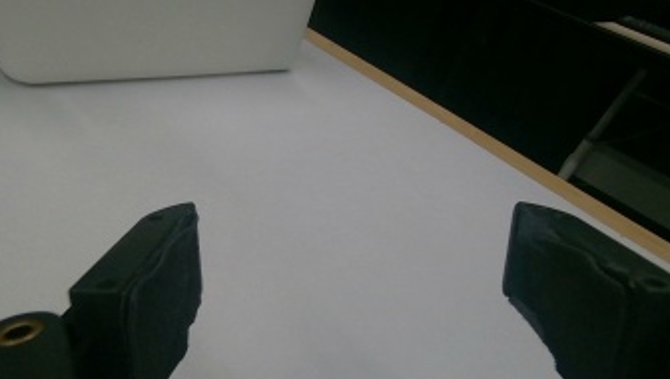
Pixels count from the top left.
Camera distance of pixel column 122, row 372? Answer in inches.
Its depth is about 2.5 inches.
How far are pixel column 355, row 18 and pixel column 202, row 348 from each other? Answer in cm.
My estimate is 159.7 centimeters.
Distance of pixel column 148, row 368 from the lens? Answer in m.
Roughly 0.067 meters from the viewpoint.
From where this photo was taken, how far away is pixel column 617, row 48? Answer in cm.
100.1 centimeters.
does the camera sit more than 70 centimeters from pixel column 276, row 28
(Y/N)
N
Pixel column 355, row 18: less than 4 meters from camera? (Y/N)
Y
